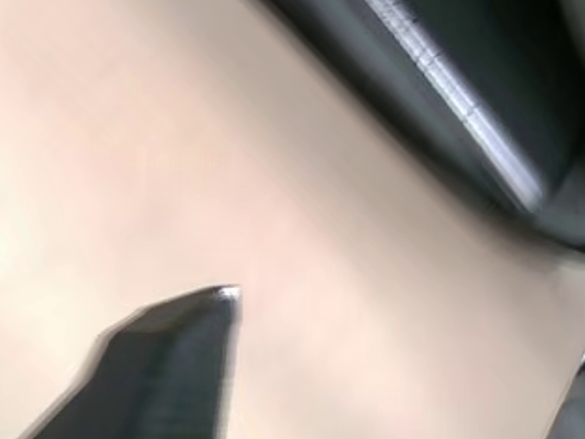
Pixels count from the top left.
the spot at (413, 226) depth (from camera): 279 mm
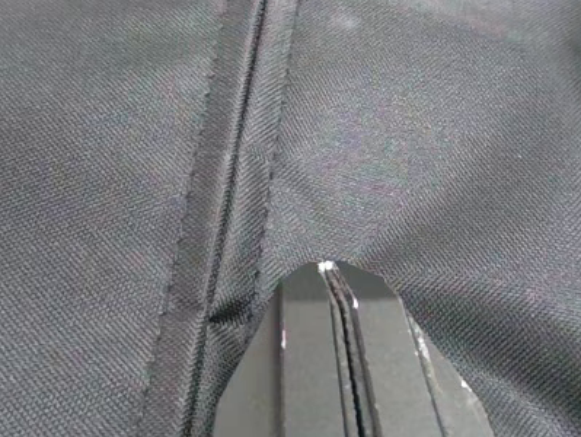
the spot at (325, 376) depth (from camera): 67 mm
